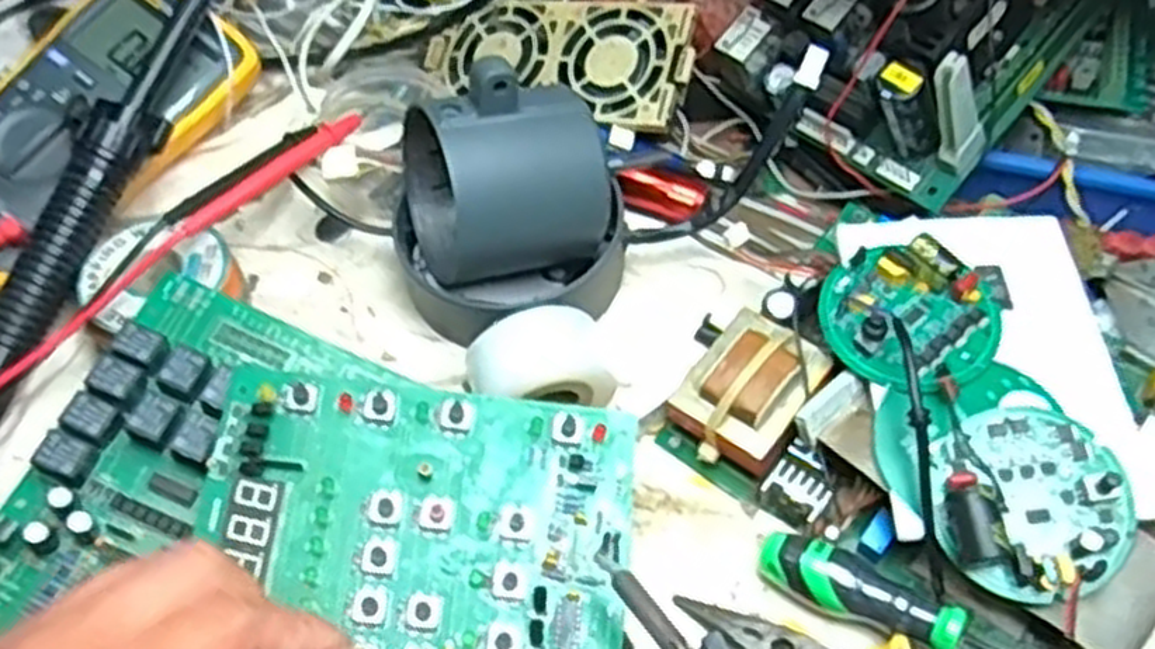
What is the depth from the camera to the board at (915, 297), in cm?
42.6
